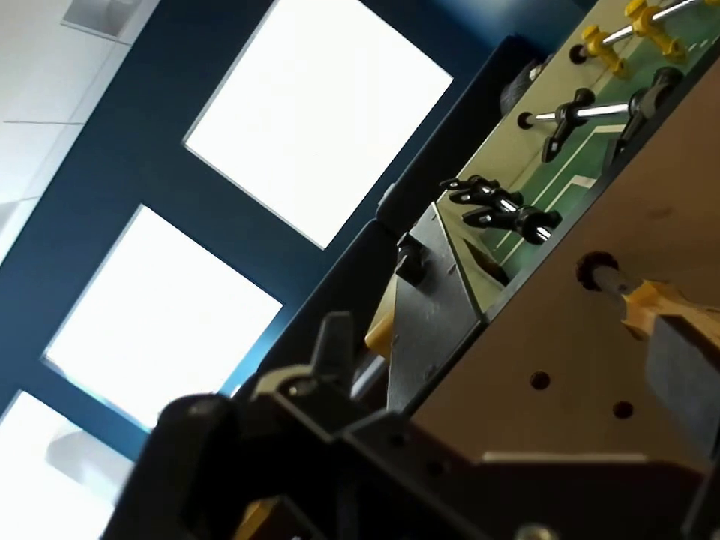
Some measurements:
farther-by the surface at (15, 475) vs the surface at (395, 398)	4.35 metres
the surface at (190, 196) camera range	3.94 metres
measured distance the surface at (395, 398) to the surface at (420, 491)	0.37 metres
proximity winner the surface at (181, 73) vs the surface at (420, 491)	the surface at (420, 491)
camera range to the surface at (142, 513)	0.08 metres
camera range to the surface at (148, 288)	4.23 metres
